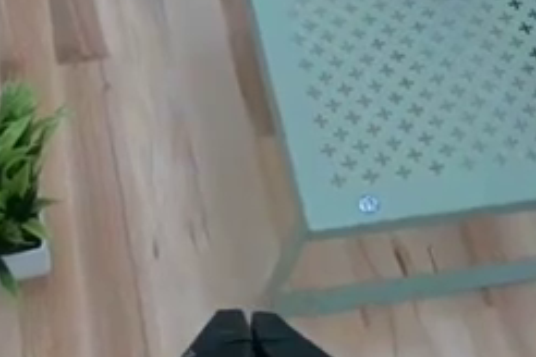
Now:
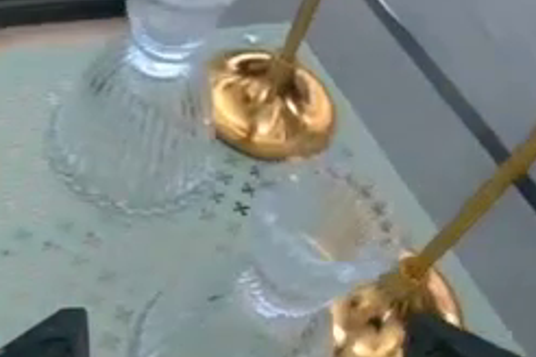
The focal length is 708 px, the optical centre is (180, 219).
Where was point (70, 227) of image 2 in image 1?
out of view
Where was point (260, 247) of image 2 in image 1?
out of view
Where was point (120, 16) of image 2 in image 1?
out of view
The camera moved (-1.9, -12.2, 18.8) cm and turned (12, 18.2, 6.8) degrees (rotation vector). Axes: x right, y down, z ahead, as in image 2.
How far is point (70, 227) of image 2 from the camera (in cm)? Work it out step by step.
In image 1: out of view, so can't triangulate
Depth ~ 26.4 cm
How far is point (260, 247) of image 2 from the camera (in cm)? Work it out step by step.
In image 1: out of view, so can't triangulate
Depth ~ 18.3 cm
